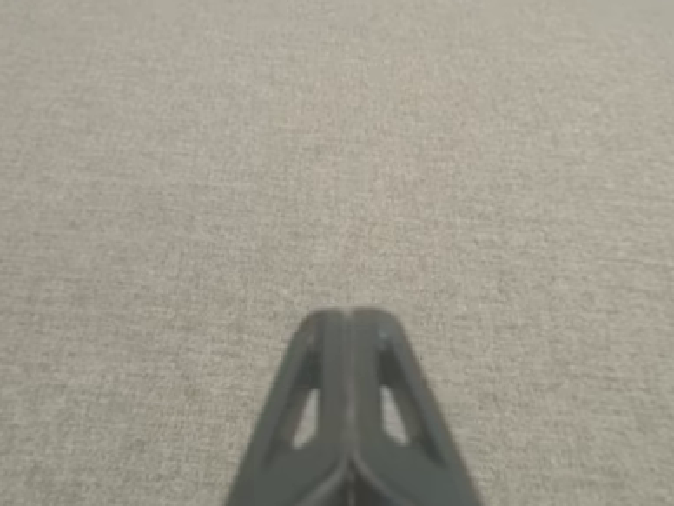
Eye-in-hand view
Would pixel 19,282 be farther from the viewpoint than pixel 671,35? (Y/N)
N
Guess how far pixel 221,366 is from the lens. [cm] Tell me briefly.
Close to 21.5cm.
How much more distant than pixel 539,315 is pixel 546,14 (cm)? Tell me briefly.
Just about 17.0cm.
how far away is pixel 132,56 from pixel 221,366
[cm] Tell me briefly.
Around 15.7cm.
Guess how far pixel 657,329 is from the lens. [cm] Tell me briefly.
24.2cm or so.
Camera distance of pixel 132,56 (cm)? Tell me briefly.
Maybe 32.5cm.
